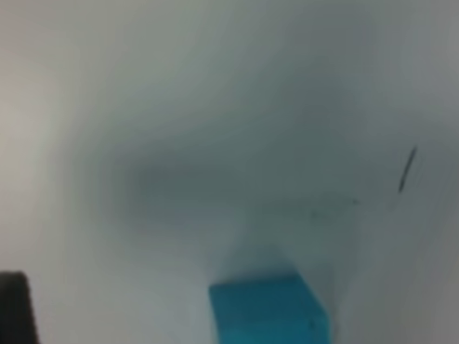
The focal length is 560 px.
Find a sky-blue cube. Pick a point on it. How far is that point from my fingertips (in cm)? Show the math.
Where the fingertips would meet: pixel (247, 291), depth ≈ 12.0 cm
Sky-blue cube: pixel (272, 324), depth ≈ 19.8 cm
Ahead = object depth − fingertip depth = 19.8 − 12.0 = 7.8 cm
Right of the fingertips ≈ 1.0 cm
Down from the fingertips ≈ 3.1 cm
Straight-line distance = √(ahead² + right² + down²) = √(7.8² + 1.0² + 3.1²) = 8.5 cm
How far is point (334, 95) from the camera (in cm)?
23.0
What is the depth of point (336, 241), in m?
0.238
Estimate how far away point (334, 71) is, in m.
0.229
